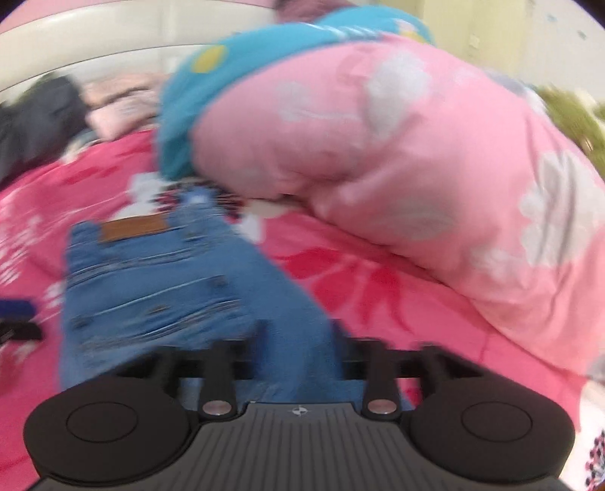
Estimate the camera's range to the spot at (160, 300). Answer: I'd estimate 184 millimeters.
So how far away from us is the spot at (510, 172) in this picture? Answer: That's 174 millimeters.
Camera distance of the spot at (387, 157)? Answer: Looks like 228 millimeters.
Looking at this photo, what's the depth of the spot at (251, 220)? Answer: 320 millimeters or so.
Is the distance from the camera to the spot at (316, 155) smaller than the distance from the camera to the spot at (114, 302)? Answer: No
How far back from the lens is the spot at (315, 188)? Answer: 299 millimeters from the camera.
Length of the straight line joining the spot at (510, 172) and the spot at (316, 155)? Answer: Straight line: 181 millimeters.
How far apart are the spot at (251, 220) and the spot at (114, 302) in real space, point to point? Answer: ~183 millimeters
